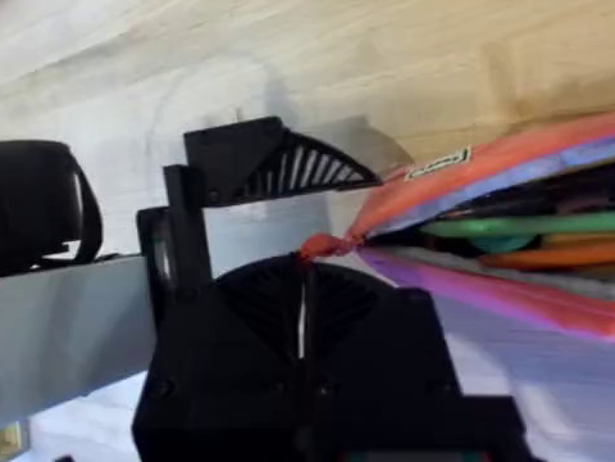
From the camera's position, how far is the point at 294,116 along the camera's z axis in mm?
348

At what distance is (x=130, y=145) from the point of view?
43.6 cm

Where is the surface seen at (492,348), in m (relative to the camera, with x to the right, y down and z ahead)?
(0.118, 0.075, 0.303)

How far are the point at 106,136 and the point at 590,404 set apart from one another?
44.3 cm

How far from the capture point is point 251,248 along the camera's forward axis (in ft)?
1.261

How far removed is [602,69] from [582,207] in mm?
80

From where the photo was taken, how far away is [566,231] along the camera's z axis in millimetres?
238

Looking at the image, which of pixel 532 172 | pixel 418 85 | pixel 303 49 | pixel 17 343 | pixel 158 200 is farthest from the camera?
pixel 158 200

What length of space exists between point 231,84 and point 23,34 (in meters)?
0.288

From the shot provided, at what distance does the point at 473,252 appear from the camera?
26.3 centimetres

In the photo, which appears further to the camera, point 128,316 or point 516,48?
point 516,48

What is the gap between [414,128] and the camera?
307 millimetres

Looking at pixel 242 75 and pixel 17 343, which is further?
pixel 242 75

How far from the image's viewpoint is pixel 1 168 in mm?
209

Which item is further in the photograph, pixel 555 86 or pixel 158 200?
pixel 158 200

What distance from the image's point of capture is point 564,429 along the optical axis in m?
0.290

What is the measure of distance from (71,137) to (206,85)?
18.6 cm

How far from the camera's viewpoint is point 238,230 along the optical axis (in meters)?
0.387

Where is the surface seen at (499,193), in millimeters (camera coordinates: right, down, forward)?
(102, -20, 251)

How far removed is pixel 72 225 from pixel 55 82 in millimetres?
316

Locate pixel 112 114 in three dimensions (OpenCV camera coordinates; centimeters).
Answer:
(-18.7, -11.1, 44.3)

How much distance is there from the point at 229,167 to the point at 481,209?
5.34 inches

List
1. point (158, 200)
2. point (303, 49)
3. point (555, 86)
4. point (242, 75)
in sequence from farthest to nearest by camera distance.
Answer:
1. point (158, 200)
2. point (242, 75)
3. point (303, 49)
4. point (555, 86)
